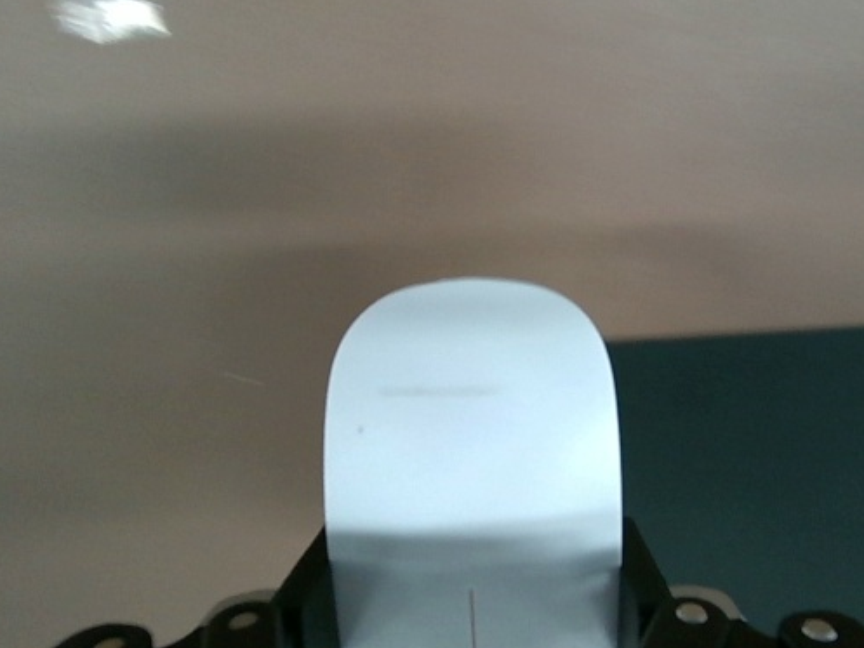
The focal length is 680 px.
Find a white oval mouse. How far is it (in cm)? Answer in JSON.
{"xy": [471, 450], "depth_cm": 13.9}
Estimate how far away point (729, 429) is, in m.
0.26
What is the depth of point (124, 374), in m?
0.25
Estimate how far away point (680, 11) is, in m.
0.22
